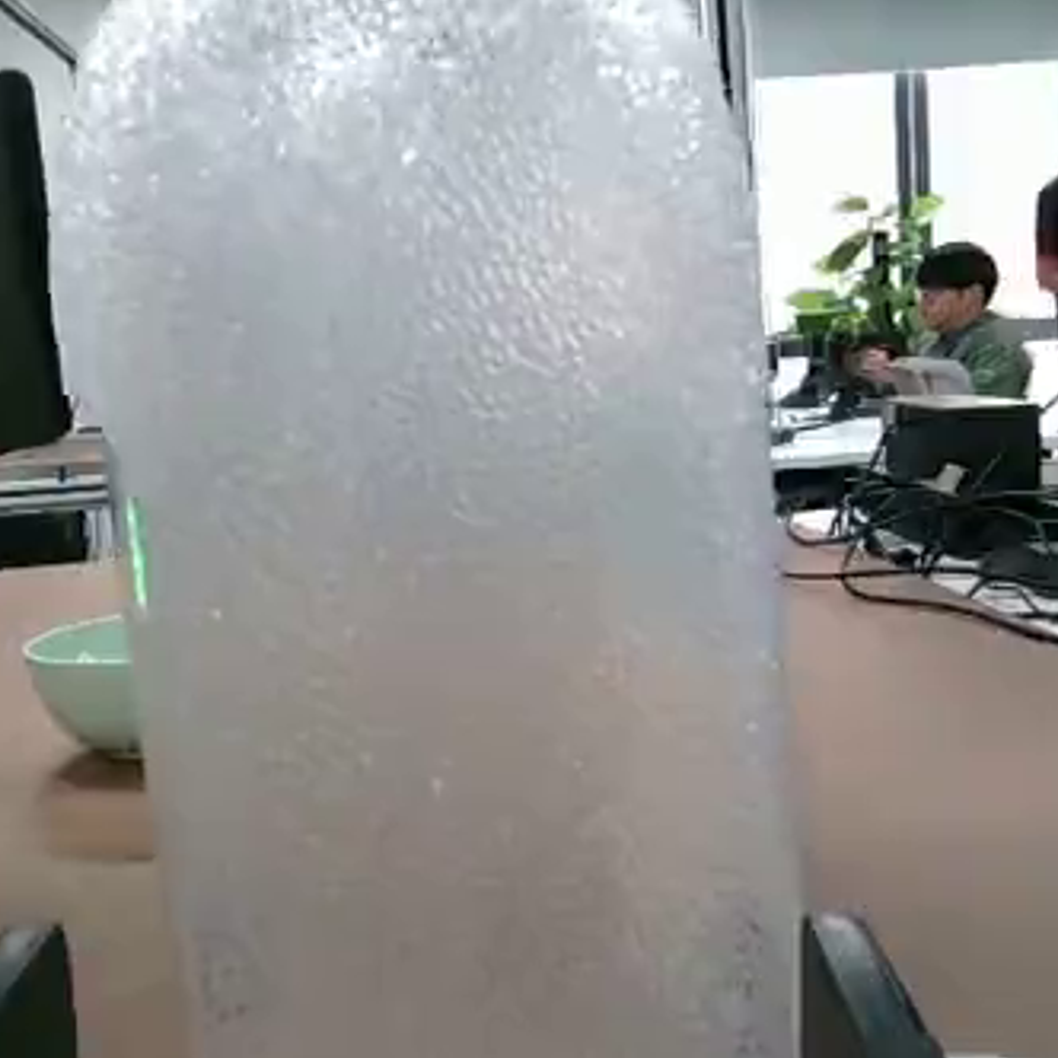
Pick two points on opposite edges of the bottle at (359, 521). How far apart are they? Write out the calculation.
Actual size ≈ 7.3 cm
Edge pixels: (133, 539), (769, 491)
Size in pixels = √((769 − 133)² + (539 − 491)²) = 638 px
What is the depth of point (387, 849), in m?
0.133
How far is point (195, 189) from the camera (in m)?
0.128
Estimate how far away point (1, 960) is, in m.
0.130
